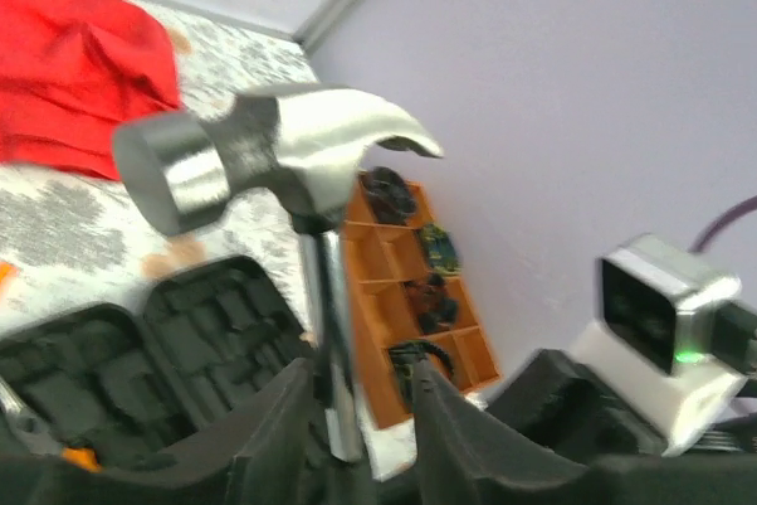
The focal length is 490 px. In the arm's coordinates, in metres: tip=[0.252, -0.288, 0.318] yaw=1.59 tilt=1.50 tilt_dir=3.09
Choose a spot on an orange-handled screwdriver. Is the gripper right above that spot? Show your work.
Orange-handled screwdriver: pixel (29, 427)
Where the gripper would land: (343, 377)
Gap right in the picture: about -0.036 m
Gap up in the picture: about 0.048 m (measured parallel to the ground, though from here the point appears below the landing spot)
Picture right, in the arm's axes = (cos(yaw), sin(yaw)) = (cos(1.59), sin(1.59)) = (-0.019, 1.000)
Picture up, in the arm's axes = (-sin(yaw), cos(yaw)) = (-1.000, -0.019)
Move = gap right * picture right + gap up * picture up = -0.036 * (-0.019, 1.000) + 0.048 * (-1.000, -0.019) = (-0.047, -0.037) m
Target = tip + move = (0.252, -0.288) + (-0.047, -0.037) = (0.205, -0.325) m
Distance to move = sqrt((-0.047)^2 + (-0.037)^2) = 0.060 m
Lined up (within 0.02 m)? 0.060 >= 0.02, so no
